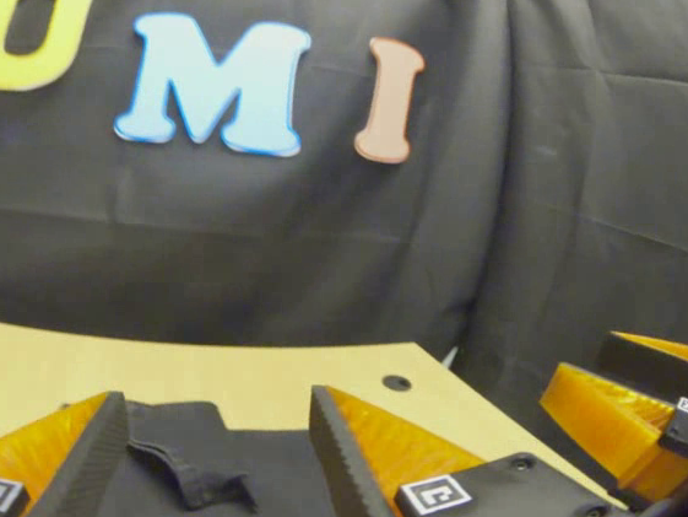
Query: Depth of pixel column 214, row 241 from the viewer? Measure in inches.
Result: ~32.0 in.
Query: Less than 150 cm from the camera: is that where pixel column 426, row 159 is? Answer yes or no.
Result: Yes.
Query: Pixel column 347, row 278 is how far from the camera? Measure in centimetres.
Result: ~97.2 cm.
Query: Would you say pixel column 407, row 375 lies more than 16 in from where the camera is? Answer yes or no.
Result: Yes.
